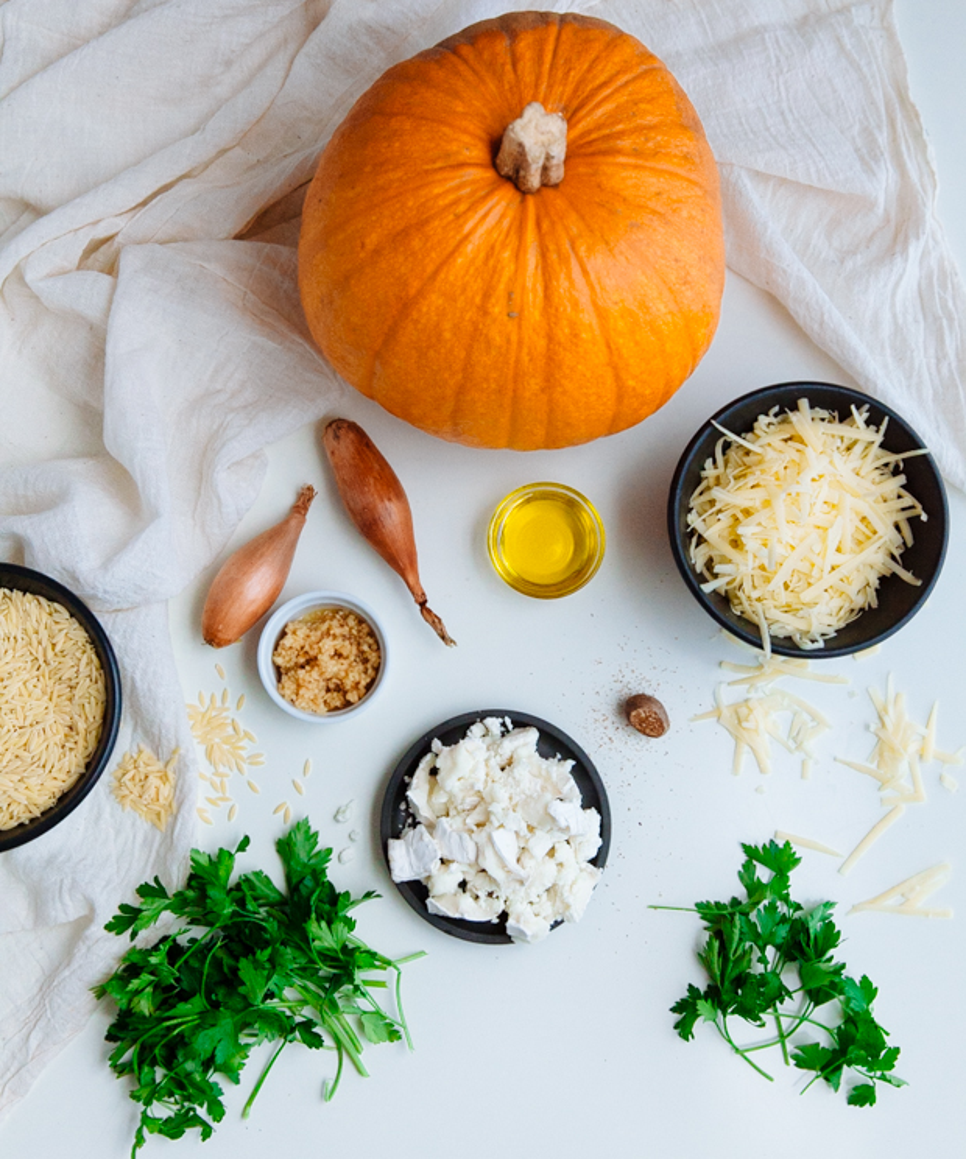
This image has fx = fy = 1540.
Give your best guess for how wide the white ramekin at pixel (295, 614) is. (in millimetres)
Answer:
I'd say 70mm.
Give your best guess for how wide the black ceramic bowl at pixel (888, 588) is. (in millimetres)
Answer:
I'd say 144mm.
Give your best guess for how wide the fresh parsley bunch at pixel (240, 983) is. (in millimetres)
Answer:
I'd say 165mm.
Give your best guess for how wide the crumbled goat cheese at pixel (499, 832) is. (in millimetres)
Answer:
I'd say 107mm.
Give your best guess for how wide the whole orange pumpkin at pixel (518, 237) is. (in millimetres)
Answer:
I'd say 207mm.
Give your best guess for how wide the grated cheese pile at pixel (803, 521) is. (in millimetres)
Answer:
I'd say 121mm.
